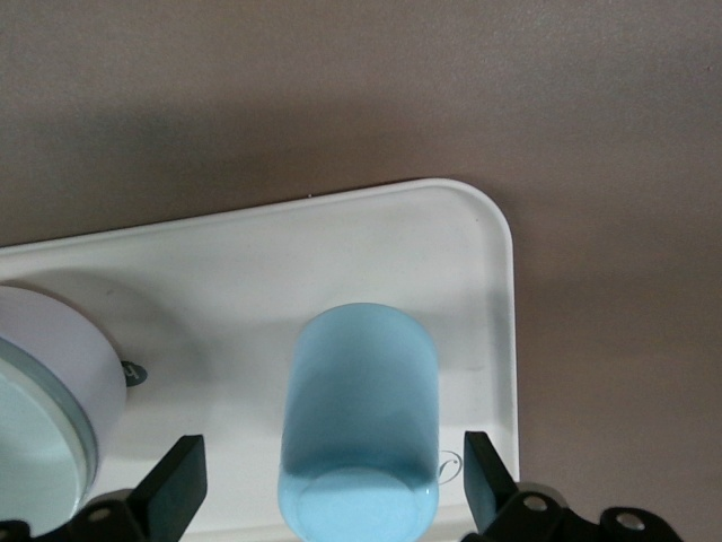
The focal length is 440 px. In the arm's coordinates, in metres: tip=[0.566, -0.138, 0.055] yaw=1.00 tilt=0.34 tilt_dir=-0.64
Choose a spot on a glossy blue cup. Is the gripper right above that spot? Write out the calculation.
Glossy blue cup: pixel (359, 454)
Going straight down, the gripper lands at: (337, 441)
Offset right in the picture ~ 0.009 m
Offset up in the picture ~ 0.019 m, after correcting for the viewing angle (in raw pixels, the point is below the landing spot)
Picture right, in the arm's axes = (cos(yaw), sin(yaw)) = (cos(1.00), sin(1.00)) = (0.540, 0.841)
Picture up, in the arm's axes = (-sin(yaw), cos(yaw)) = (-0.841, 0.540)
Move = offset right * picture right + offset up * picture up = 0.009 * (0.540, 0.841) + 0.019 * (-0.841, 0.540) = (-0.011, 0.018) m
Target = tip + move = (0.566, -0.138) + (-0.011, 0.018) = (0.555, -0.120) m
Distance to move = sqrt((-0.011)**2 + 0.018**2) = 0.021 m
Lined up (within 0.02 m)? 0.021 >= 0.02, so no
